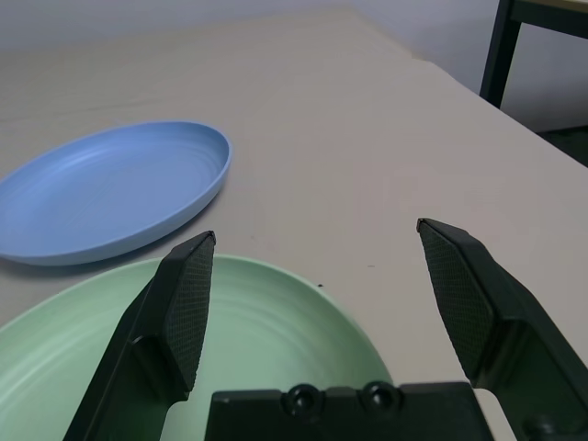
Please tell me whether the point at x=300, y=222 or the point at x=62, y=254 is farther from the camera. It's the point at x=300, y=222.
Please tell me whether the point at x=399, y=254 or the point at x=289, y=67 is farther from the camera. It's the point at x=289, y=67.
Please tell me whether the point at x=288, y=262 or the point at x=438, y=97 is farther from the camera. It's the point at x=438, y=97.
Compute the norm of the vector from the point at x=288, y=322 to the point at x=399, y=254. I get 8.1 cm.
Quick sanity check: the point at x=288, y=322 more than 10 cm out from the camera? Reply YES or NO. YES
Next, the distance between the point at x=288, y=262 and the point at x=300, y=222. The distance is about 3.9 cm.
